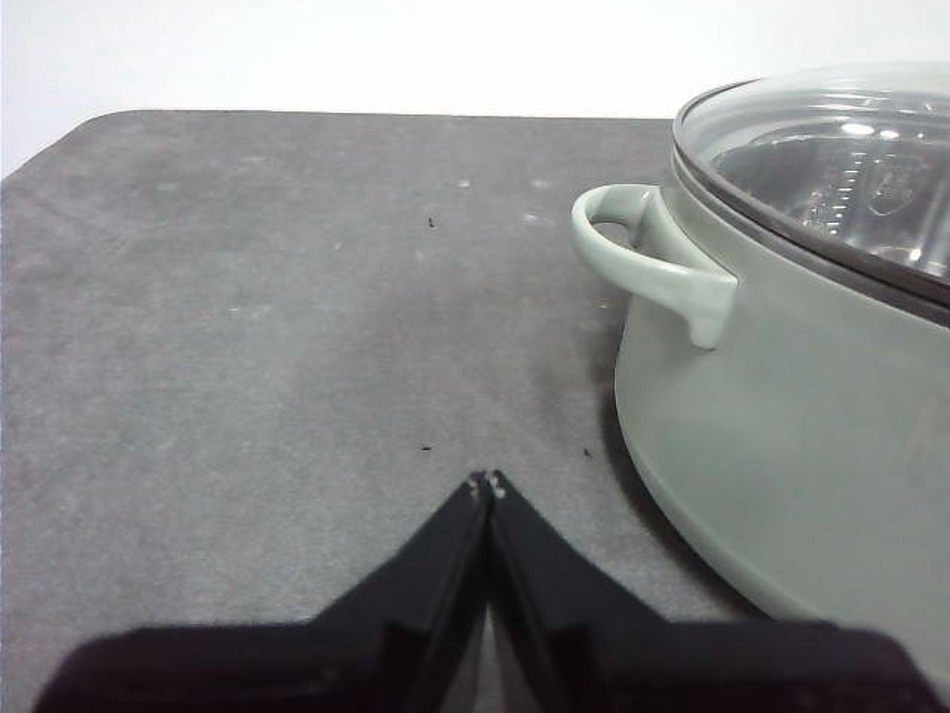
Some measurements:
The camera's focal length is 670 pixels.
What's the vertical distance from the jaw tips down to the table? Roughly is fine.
approximately 12 centimeters
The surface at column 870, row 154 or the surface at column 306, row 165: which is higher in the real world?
the surface at column 870, row 154
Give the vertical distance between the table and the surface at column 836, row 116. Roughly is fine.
approximately 13 centimeters
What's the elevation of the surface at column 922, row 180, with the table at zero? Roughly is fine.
approximately 10 centimeters
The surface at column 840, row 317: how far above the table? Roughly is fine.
approximately 13 centimeters
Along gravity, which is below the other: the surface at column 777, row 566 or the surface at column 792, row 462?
the surface at column 777, row 566
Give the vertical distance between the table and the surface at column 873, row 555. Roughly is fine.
approximately 7 centimeters
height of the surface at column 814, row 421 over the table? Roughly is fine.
approximately 10 centimeters
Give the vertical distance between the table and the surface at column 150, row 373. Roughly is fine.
approximately 0 centimeters
